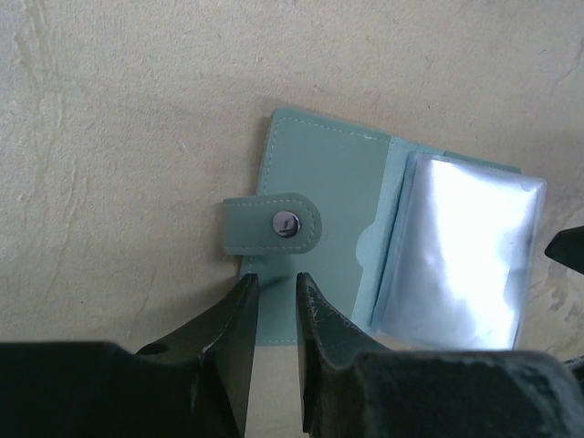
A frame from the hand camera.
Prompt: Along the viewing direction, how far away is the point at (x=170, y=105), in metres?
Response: The point at (x=170, y=105) sits about 0.129 m away.

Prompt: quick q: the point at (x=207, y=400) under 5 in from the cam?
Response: yep

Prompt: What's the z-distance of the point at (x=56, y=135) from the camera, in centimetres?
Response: It's 11.7 cm away.

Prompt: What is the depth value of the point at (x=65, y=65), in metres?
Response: 0.114 m.

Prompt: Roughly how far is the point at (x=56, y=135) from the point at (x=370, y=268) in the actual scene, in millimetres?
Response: Just about 143 mm.

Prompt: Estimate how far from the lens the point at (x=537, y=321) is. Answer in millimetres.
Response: 265 mm, roughly.

